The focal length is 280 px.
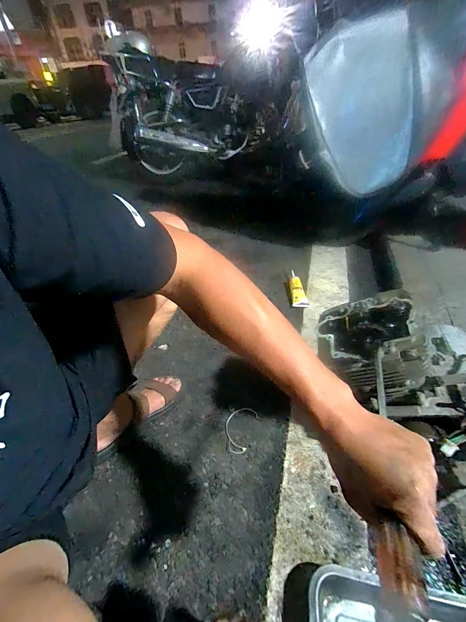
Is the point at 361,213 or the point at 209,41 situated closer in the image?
the point at 361,213

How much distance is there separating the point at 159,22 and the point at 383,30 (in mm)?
1420

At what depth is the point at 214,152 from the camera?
2.023m

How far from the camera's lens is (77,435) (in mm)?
381

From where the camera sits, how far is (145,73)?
1786mm

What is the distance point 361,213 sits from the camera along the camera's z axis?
1.147 meters

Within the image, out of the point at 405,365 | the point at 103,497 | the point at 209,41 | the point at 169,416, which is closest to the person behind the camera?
the point at 405,365

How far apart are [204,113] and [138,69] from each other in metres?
0.462

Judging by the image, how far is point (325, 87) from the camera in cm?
95.1

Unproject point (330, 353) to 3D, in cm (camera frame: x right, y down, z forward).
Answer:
(16.3, 7.1, 46.5)

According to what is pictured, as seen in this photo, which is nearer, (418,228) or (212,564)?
(212,564)

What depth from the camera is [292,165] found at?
46.21 inches

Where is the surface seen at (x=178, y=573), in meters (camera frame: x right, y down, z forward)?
(-0.088, 0.425, 0.451)

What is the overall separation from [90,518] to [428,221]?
1.467 m

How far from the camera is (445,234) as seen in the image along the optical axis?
1.141 meters

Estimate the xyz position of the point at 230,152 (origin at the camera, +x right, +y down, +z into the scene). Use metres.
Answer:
(-0.015, -1.117, 1.962)

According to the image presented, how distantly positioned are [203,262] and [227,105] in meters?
2.081

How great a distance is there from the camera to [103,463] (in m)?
0.581

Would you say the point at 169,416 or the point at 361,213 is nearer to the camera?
the point at 169,416

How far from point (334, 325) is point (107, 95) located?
2.284 m

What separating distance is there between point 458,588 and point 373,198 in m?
1.100

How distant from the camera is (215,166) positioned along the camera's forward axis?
206.2 cm

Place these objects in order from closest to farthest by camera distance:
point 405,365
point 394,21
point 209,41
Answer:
point 405,365 < point 394,21 < point 209,41
